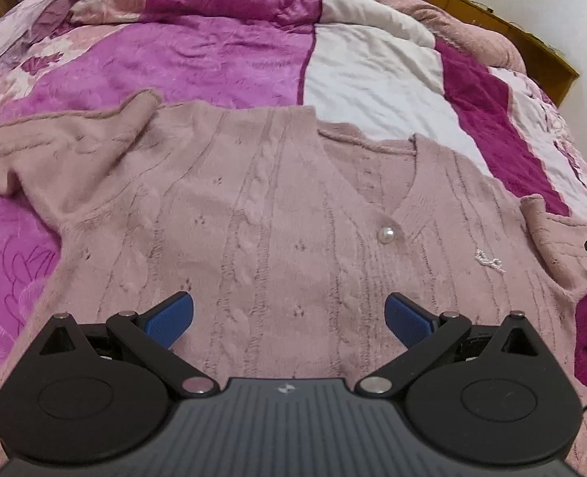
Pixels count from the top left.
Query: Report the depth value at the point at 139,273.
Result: around 17.4 cm
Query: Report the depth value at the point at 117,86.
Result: around 30.4 cm
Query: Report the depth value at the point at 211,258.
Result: around 19.2 cm
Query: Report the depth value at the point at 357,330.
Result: around 18.4 cm
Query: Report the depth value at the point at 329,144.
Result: around 30.2 cm
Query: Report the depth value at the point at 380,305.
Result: around 19.4 cm
